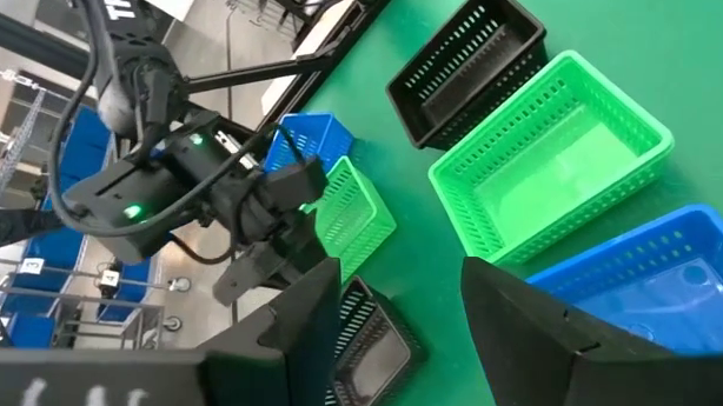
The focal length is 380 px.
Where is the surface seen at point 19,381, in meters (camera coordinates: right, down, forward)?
(-0.032, 0.017, 0.036)

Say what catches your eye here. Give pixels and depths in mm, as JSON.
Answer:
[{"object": "mid-table blue basket", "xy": [645, 275], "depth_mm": 255}]

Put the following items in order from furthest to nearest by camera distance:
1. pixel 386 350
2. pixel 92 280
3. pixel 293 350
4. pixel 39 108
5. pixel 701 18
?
pixel 39 108, pixel 92 280, pixel 386 350, pixel 701 18, pixel 293 350

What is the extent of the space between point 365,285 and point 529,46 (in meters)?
0.27

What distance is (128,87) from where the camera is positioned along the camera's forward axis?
12.27 inches

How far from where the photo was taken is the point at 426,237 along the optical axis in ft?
1.38

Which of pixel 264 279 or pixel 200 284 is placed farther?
pixel 200 284

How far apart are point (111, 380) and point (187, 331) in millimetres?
3132

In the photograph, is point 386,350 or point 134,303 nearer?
point 386,350

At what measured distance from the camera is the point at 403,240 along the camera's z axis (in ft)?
1.46

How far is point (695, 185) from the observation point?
26.0cm

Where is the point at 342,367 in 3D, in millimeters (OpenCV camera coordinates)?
(-23, 196, 452)

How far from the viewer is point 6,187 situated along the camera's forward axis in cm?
297.6

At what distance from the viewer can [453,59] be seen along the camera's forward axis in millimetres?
435

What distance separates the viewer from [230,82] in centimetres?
66.2

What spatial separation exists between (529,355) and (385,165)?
44.2 centimetres

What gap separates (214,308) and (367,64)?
7.787ft

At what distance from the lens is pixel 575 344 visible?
60mm
